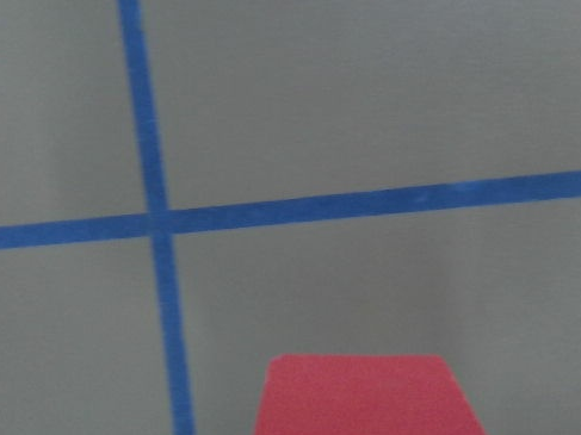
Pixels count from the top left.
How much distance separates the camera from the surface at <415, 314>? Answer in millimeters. Looks like 217 mm.
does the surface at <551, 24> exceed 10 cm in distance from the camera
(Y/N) Y
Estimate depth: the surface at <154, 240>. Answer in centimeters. Maybe 23.7 cm.
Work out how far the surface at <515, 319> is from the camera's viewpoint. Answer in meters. The camera is 0.210 m from the surface at <515, 319>.
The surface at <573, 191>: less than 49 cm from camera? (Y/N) Y
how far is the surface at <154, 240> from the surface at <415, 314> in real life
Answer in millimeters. approx 113 mm
